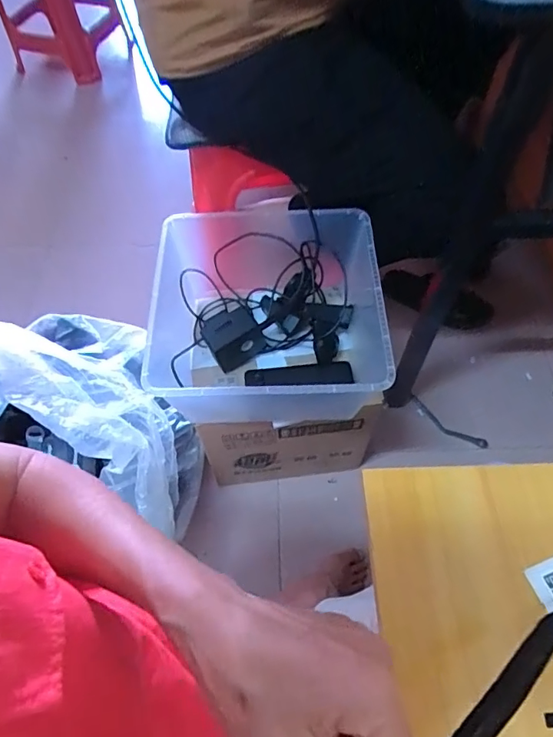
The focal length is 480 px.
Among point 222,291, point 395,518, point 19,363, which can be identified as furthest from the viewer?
point 222,291

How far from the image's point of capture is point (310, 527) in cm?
94.9

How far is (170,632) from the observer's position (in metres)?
0.218

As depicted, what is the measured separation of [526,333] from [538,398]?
17.0 centimetres

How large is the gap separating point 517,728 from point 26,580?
0.342 m

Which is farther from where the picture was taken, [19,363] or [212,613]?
[19,363]

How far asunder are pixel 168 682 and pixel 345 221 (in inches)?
24.24

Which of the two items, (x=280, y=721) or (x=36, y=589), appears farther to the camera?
(x=36, y=589)

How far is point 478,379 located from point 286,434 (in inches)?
21.35

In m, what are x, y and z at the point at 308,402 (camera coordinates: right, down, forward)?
(0.040, 0.043, 0.601)

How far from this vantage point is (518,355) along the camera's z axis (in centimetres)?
108.2

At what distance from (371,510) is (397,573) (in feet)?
0.175

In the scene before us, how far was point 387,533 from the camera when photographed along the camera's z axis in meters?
0.410

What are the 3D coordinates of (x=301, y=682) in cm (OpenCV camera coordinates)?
(1.0, 12.7, 19.4)

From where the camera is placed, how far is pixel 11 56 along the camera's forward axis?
1931 mm

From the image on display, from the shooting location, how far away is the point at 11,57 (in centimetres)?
191.4

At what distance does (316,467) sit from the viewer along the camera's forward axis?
92.0 centimetres

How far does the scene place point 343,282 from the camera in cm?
76.5

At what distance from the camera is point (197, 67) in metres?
0.672

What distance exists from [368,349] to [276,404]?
20.8 cm

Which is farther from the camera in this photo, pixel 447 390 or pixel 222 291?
pixel 447 390

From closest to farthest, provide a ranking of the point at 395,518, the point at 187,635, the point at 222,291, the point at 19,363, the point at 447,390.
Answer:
the point at 187,635
the point at 395,518
the point at 19,363
the point at 222,291
the point at 447,390

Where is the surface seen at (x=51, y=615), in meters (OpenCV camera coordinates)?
(-0.105, 0.115, 0.224)
